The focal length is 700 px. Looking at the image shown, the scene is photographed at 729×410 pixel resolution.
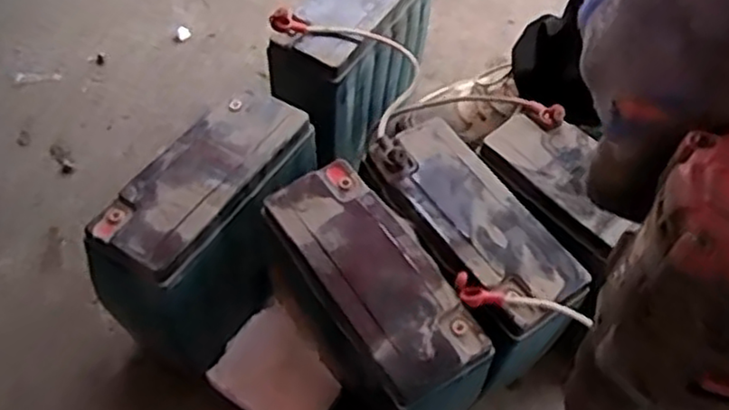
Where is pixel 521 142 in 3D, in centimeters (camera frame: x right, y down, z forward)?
(12.0, -4.8, 53.4)

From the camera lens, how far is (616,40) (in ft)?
0.680

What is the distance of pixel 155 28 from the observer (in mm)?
808

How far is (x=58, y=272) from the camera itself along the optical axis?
2.025 ft

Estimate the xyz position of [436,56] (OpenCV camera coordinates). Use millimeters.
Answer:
(84, -173, 813)

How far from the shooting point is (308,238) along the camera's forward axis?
471 mm

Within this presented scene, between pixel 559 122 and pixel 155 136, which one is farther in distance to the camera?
pixel 155 136

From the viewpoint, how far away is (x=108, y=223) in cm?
46.9

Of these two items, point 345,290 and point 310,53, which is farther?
point 310,53

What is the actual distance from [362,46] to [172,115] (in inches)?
9.83

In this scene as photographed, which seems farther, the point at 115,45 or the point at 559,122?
the point at 115,45

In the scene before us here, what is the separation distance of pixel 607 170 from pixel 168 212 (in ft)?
1.068

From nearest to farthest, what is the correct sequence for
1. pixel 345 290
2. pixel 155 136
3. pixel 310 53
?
1. pixel 345 290
2. pixel 310 53
3. pixel 155 136

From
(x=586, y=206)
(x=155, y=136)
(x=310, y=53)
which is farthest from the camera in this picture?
(x=155, y=136)

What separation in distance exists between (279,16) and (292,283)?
225 mm

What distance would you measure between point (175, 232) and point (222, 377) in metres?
0.154

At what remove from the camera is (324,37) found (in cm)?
58.7

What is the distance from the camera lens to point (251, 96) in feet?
1.798

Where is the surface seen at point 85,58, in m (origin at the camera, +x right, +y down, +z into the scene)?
(-0.306, -0.161, 0.765)

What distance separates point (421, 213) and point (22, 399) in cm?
34.5

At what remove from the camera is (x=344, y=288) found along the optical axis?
44.9 cm

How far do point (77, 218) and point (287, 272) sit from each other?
268 mm

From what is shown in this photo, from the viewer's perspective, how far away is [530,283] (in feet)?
1.518
